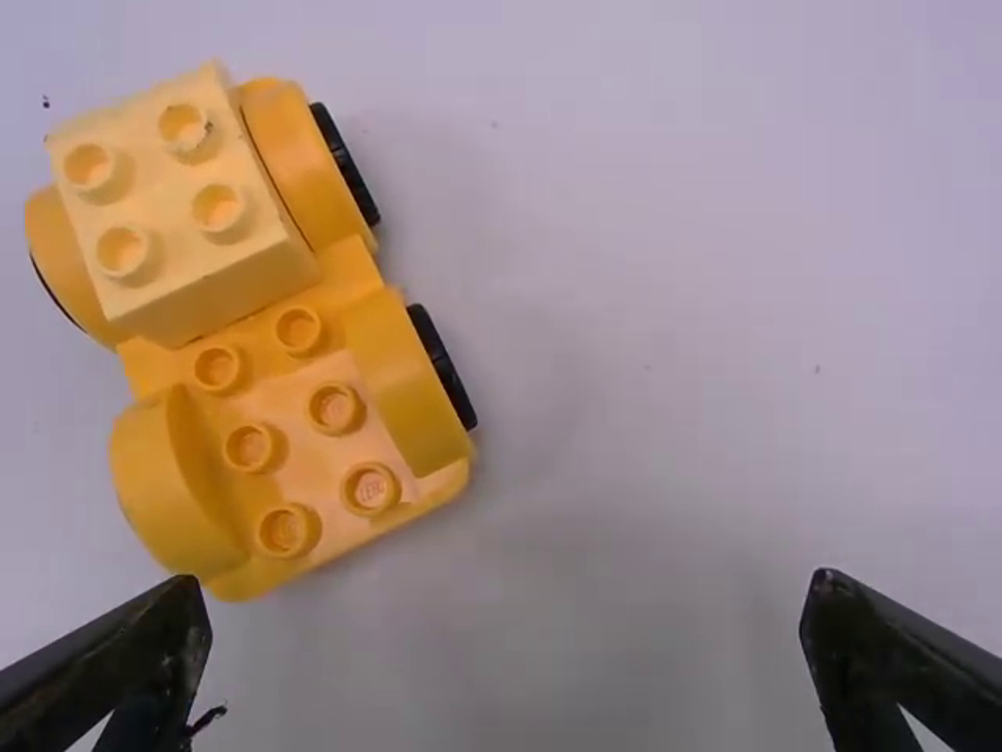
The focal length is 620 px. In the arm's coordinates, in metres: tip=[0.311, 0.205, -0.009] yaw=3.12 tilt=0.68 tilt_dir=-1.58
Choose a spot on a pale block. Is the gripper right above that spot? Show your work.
Pale block: pixel (188, 204)
Going straight down, the gripper lands at: (509, 589)
Offset right in the image ~ -0.050 m
Offset up in the image ~ 0.062 m
Image right, in the arm's axes = (cos(yaw), sin(yaw)) = (cos(3.12), sin(3.12)) = (-1.000, 0.022)
Image up, in the arm's axes = (-sin(yaw), cos(yaw)) = (-0.022, -1.000)
Move = offset right * image right + offset up * image up = -0.050 * (-1.000, 0.022) + 0.062 * (-0.022, -1.000) = (0.049, -0.063) m
Target = tip + move = (0.311, 0.205) + (0.049, -0.063) = (0.360, 0.142) m
Distance to move = sqrt(0.049**2 + (-0.063)**2) = 0.080 m
Lined up (within 0.02 m)? 0.080 >= 0.02, so no
